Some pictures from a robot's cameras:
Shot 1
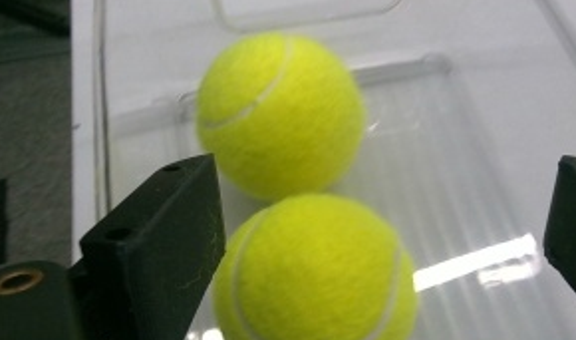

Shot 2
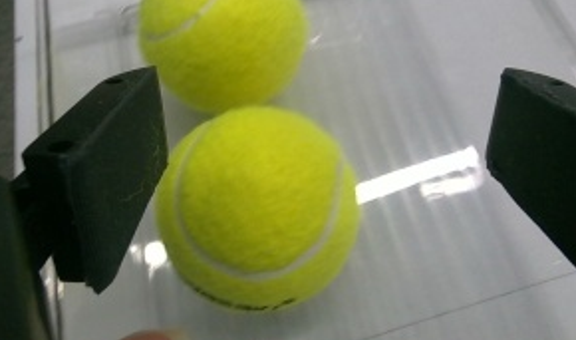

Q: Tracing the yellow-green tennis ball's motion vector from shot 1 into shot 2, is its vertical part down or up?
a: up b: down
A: a
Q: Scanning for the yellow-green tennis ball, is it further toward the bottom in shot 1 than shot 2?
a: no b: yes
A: b
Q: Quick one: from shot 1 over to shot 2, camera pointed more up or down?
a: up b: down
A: b
